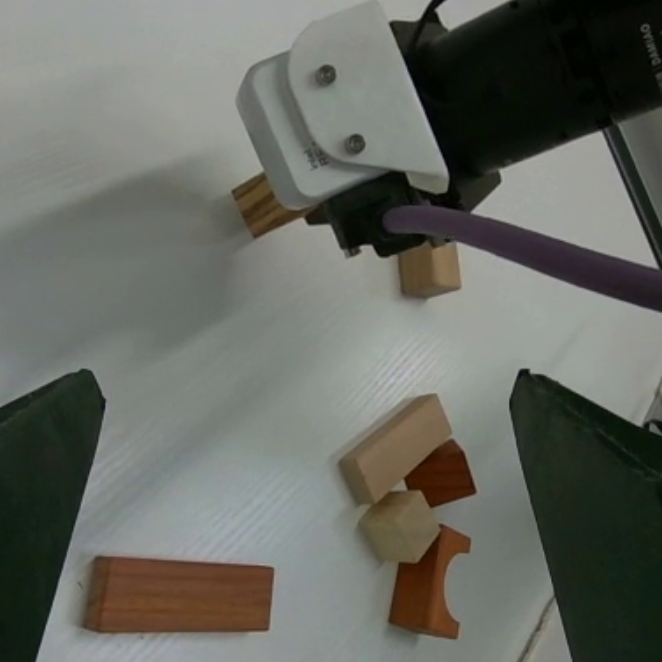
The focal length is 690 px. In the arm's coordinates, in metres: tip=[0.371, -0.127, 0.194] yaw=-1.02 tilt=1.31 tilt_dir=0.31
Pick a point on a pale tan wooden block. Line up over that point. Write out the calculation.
Pale tan wooden block: at (418, 425)
Spot straight below the gripper: (23, 469)
Gap right in the picture ≈ 0.235 m
Gap up in the picture ≈ 0.041 m
Picture right, in the arm's axes = (cos(yaw), sin(yaw)) = (cos(-1.02), sin(-1.02)) = (0.523, -0.852)
Picture up, in the arm's axes = (-sin(yaw), cos(yaw)) = (0.852, 0.523)
Move = gap right · picture right + gap up · picture up = 0.235 · (0.523, -0.852) + 0.041 · (0.852, 0.523) = (0.158, -0.179) m
Goal = tip + move = (0.371, -0.127) + (0.158, -0.179) = (0.529, -0.306) m
Distance to move = √(0.158² + (-0.179)²) = 0.239 m
Already lined up (within 0.02 m)? 0.239 ≥ 0.02, so no
